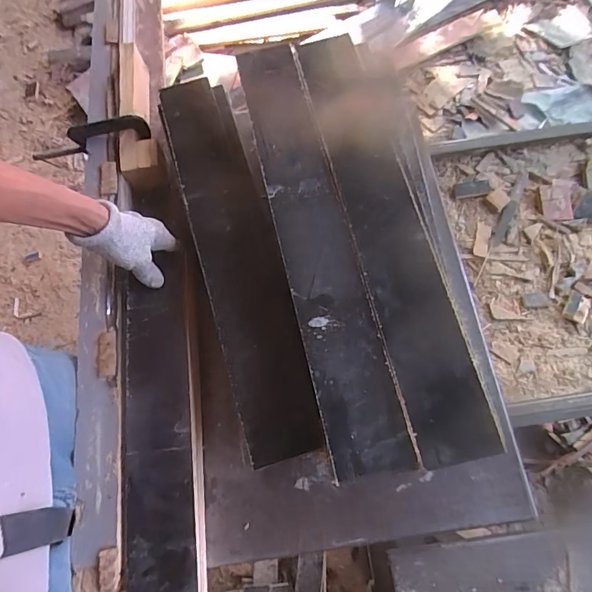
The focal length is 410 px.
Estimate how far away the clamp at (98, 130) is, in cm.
68.5
